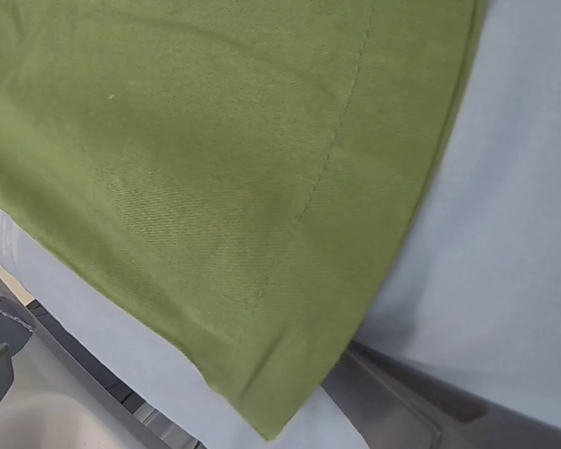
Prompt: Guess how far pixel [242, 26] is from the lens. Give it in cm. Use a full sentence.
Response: Pixel [242, 26] lies at roughly 8.6 cm from the camera.

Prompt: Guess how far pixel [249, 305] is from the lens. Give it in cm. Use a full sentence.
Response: Pixel [249, 305] lies at roughly 9.1 cm from the camera.

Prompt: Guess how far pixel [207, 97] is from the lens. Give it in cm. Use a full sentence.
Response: Pixel [207, 97] lies at roughly 9.3 cm from the camera.

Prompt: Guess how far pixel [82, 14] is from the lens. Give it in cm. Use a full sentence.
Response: Pixel [82, 14] lies at roughly 10.7 cm from the camera.

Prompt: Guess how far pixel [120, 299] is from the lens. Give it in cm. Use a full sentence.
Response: Pixel [120, 299] lies at roughly 10.9 cm from the camera.

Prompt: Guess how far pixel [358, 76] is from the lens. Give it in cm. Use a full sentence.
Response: Pixel [358, 76] lies at roughly 7.7 cm from the camera.

